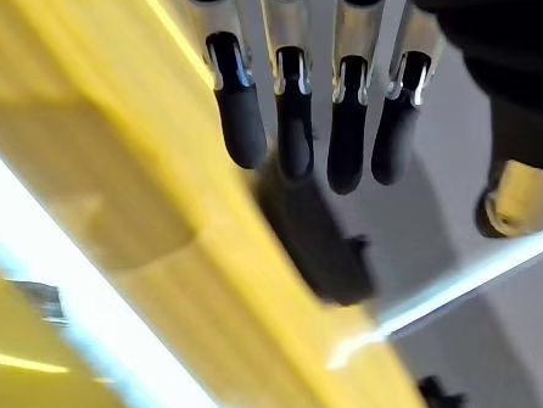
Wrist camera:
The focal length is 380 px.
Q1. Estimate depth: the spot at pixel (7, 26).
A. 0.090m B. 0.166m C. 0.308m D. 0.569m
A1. B.

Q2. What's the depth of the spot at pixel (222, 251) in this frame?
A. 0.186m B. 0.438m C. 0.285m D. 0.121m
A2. A.

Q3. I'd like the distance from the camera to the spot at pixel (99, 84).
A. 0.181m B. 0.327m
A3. A.

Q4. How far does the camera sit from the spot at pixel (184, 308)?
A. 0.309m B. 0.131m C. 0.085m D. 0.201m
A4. D.

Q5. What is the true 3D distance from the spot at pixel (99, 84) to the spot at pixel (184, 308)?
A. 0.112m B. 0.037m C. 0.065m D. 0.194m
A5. A.

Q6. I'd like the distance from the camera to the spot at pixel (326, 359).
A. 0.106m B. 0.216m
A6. B.

